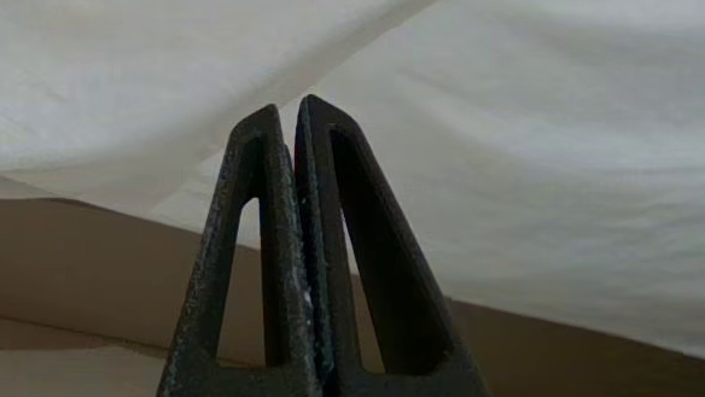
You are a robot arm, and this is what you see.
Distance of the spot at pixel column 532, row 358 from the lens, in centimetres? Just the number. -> 85.5
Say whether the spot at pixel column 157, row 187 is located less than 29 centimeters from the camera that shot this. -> Nope
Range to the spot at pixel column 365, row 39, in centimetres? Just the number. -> 46.6
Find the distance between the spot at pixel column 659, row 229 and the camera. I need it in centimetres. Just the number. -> 52.1
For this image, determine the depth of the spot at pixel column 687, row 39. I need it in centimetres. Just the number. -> 48.0
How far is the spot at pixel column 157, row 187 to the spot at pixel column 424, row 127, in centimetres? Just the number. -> 17.3
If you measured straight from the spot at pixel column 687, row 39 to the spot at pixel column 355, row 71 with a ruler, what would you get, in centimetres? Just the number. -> 18.6
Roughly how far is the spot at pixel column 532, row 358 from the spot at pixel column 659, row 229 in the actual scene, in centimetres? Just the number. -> 36.4
